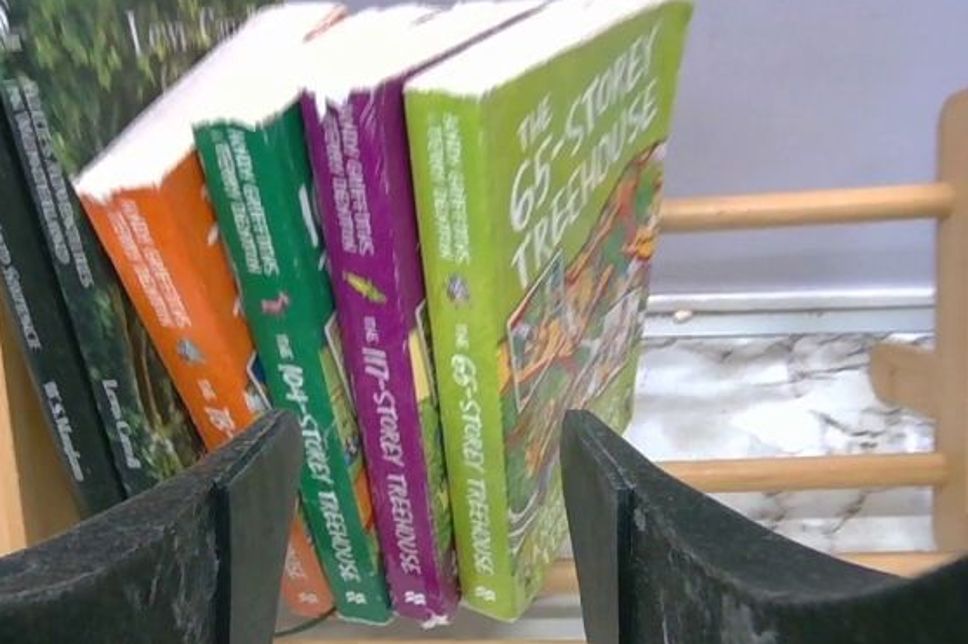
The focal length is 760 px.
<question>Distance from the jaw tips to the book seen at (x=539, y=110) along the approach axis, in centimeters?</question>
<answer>9.0</answer>
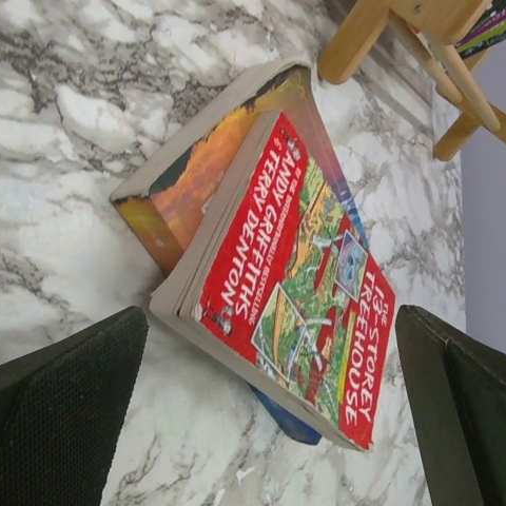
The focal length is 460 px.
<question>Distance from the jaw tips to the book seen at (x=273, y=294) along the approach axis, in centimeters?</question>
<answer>5.7</answer>
